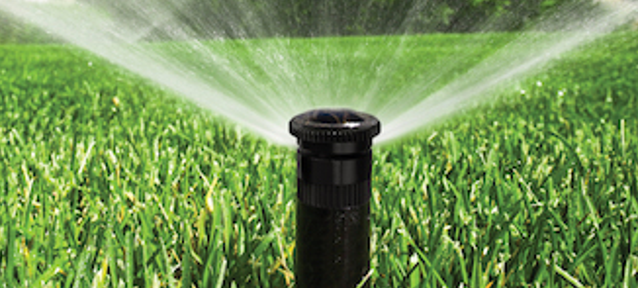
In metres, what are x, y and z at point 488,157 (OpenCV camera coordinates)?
(0.45, 0.03, 1.88)

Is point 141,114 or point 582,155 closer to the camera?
point 582,155

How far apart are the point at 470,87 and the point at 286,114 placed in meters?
0.90

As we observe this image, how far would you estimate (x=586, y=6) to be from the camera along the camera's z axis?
490 centimetres

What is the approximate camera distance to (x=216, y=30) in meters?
2.64

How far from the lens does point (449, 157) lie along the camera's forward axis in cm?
192

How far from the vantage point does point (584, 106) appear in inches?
123

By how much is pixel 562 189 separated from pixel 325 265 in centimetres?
102

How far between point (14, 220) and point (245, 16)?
7.00ft

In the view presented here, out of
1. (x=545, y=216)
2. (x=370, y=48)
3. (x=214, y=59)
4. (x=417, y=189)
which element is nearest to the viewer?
(x=545, y=216)

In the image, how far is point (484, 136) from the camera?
2.34 metres

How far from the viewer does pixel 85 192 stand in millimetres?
1494

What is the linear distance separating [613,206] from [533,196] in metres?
0.15

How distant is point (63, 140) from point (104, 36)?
3.45 ft

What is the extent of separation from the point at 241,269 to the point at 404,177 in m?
0.63

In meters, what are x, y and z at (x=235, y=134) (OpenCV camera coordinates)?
(-0.28, -0.03, 2.27)

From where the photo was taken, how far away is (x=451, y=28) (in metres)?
7.98

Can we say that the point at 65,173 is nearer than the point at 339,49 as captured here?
Yes

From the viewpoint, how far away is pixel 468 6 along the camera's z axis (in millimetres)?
5890

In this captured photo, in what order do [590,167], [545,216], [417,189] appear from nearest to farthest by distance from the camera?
1. [545,216]
2. [417,189]
3. [590,167]

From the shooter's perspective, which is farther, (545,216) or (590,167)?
(590,167)

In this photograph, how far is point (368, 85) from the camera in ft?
6.53

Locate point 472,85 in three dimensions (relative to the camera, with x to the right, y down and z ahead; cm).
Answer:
(50, -20, 228)
